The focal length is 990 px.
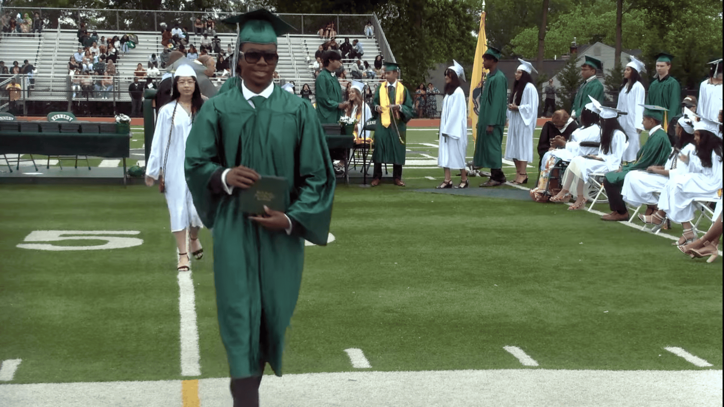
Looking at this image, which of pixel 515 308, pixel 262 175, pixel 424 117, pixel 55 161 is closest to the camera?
pixel 262 175

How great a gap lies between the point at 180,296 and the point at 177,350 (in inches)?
65.5

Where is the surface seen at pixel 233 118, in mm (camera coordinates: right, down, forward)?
(-567, -378, 4387)

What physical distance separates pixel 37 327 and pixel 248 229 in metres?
3.10

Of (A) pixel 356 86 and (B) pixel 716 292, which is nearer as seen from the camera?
(B) pixel 716 292

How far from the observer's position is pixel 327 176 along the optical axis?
4555 mm

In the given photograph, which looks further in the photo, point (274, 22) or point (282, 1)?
point (282, 1)

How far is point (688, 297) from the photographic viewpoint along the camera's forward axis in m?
8.00

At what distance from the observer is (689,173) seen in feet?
33.1

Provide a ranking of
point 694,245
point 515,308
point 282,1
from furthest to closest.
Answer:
1. point 282,1
2. point 694,245
3. point 515,308

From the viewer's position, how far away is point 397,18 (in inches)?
2072

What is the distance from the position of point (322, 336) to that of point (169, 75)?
5.64 meters

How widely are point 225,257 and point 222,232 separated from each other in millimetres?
113

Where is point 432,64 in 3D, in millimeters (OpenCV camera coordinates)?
(4342, -8521, 60719)

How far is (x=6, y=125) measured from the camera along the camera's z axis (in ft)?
51.5

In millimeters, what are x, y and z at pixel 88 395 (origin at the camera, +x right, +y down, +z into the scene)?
(-1439, 1010, 5211)

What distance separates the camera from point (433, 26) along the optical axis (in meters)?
54.2

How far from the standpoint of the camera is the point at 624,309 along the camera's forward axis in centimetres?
759

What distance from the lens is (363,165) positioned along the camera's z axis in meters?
16.2

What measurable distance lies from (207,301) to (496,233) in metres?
4.52

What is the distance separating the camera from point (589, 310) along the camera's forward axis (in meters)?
7.53

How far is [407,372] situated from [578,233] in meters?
6.07

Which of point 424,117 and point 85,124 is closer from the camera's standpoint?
point 85,124
